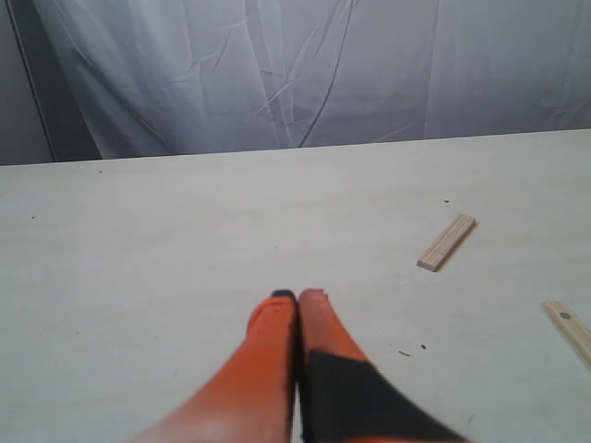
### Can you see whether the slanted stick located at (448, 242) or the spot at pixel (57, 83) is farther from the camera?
The spot at pixel (57, 83).

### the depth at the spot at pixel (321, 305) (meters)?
0.106 m.

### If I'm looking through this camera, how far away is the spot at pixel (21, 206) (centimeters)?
55.9 cm.

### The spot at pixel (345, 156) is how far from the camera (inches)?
26.7 in.

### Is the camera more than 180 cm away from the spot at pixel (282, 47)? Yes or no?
No.

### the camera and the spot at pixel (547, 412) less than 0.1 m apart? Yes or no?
No.

